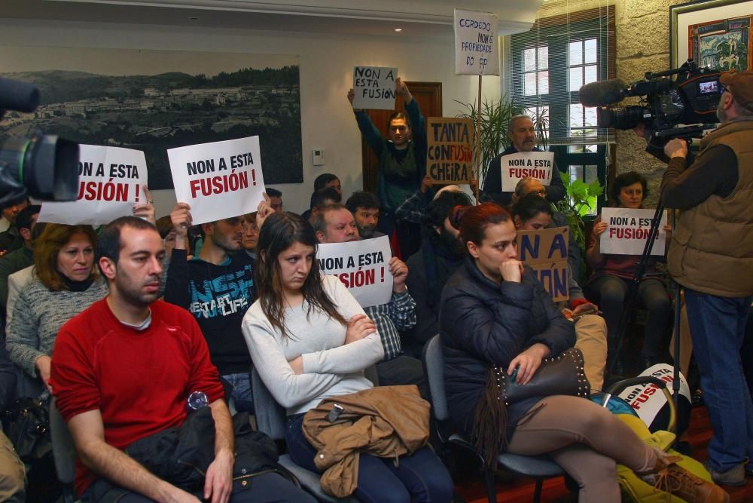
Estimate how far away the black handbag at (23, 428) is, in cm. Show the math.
Opposite edges: (25, 397), (25, 463)
Physical span ≈ 25.4 cm
Span in the image = 463 - 397 = 66 px
Focal length ≈ 760 px
Distance from the camera = focal length * physical span / span in the image = 760 * 25.4 / 66 = 292.5 cm
